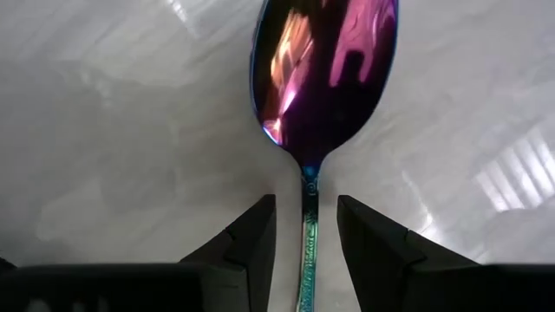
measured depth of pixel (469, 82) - 12.5 cm.
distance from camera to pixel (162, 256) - 11.4 cm.
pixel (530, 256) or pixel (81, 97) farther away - Pixel (530, 256).
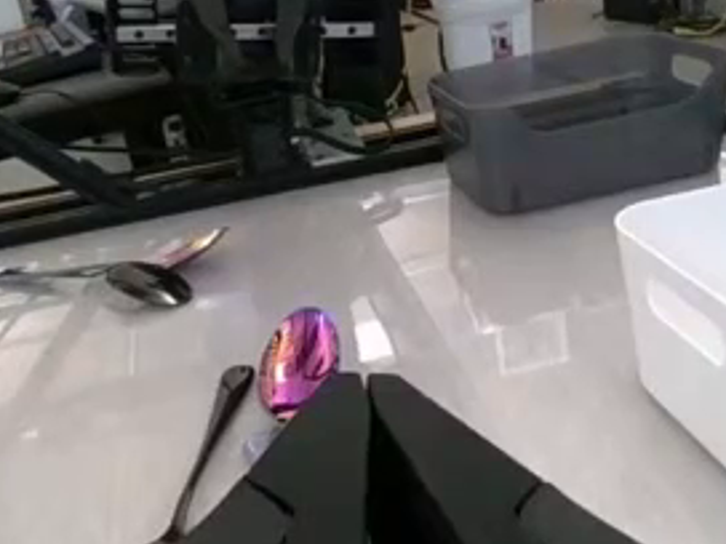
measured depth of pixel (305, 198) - 72.5 cm.
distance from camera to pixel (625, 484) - 35.9 cm.
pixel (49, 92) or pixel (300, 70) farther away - Pixel (49, 92).
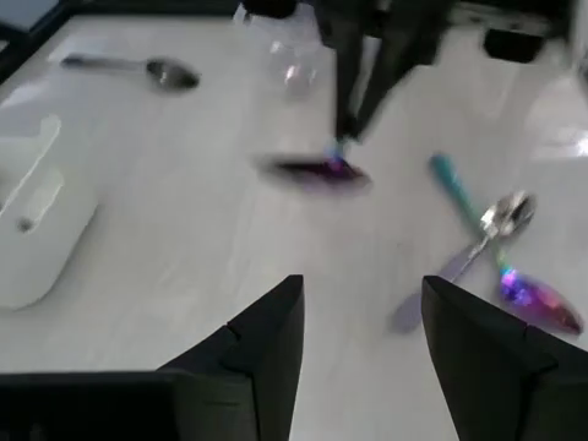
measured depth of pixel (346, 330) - 30.1 cm.
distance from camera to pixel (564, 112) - 44.7 cm.
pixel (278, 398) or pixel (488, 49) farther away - Pixel (488, 49).
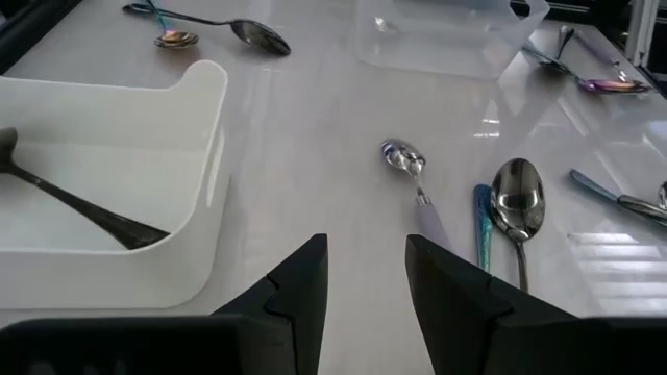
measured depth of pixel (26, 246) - 21.7 cm.
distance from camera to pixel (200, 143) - 26.1 cm.
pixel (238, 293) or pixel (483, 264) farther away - Pixel (483, 264).
